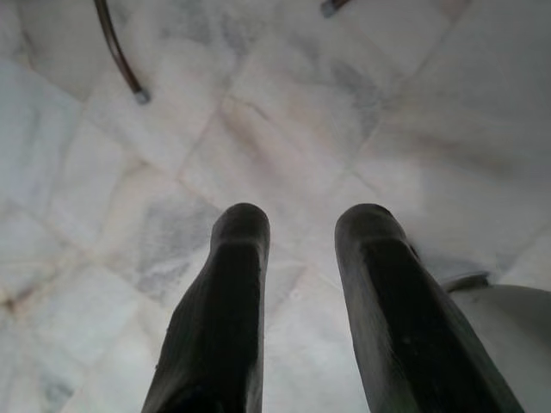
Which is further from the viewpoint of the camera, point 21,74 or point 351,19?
point 21,74

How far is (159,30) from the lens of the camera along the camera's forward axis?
28.50 inches

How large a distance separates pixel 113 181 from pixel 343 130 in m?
0.486

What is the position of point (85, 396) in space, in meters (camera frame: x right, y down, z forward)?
(-0.428, 0.423, 0.803)

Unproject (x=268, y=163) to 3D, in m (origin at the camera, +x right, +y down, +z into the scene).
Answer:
(-0.018, -0.082, 0.676)

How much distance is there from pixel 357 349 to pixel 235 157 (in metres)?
0.626

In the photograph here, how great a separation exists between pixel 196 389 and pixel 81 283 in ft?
2.682

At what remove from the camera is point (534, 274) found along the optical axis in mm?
593

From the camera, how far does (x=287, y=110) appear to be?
26.20 inches

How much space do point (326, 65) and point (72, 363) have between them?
2.735ft

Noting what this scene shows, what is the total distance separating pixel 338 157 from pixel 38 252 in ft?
2.309

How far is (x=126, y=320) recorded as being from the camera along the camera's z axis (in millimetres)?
765

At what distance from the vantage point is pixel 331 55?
64.7 cm

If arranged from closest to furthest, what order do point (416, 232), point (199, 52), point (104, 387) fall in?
1. point (416, 232)
2. point (199, 52)
3. point (104, 387)

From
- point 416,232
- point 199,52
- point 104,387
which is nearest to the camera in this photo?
point 416,232

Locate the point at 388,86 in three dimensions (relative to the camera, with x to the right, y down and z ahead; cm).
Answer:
(19.4, -21.1, 62.9)

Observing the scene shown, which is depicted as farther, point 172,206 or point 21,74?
point 21,74

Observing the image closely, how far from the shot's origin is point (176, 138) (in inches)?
28.18

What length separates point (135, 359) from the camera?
0.765 metres

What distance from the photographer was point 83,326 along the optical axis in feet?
2.610

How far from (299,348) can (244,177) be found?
0.342 metres

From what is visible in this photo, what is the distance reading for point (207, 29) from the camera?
0.699 m
